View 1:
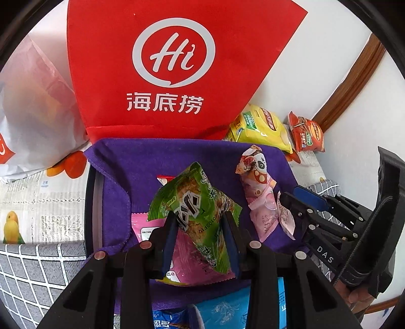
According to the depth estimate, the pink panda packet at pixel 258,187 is 214 mm from the camera.
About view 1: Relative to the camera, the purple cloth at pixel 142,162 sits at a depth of 213 mm.
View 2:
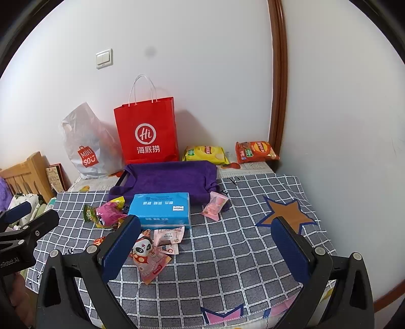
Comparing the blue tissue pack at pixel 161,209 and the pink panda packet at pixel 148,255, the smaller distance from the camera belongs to the pink panda packet.
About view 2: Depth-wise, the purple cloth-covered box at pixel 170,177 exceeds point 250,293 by 340 mm.
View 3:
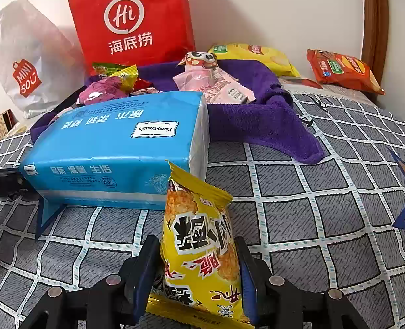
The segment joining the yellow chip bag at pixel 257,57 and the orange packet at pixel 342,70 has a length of 198 mm.
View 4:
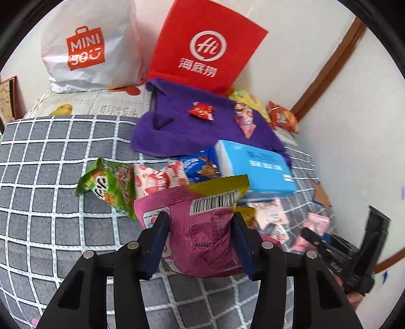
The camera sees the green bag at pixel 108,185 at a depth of 134 mm.
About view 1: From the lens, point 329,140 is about 447 mm away.
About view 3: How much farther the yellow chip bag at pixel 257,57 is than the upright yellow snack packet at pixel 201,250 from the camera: 260 mm.
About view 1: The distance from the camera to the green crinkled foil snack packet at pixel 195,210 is 104 mm.
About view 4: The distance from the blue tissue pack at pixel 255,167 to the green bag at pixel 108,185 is 195 mm.
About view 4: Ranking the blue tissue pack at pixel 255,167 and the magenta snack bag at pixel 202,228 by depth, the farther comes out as the blue tissue pack.
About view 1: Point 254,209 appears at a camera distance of 209 mm.
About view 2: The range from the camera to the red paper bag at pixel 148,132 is 544 mm.
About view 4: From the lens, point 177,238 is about 108 mm away.
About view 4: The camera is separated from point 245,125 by 366 mm.
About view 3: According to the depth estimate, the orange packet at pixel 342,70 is 329 mm from the camera.
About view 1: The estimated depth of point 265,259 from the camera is 60 mm.
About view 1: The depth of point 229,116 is 213 mm.
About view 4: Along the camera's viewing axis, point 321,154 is 558 mm out.
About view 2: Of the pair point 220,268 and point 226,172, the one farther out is point 226,172.
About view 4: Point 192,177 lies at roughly 222 mm from the camera.
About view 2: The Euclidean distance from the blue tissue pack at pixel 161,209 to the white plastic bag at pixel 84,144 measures 430 mm.
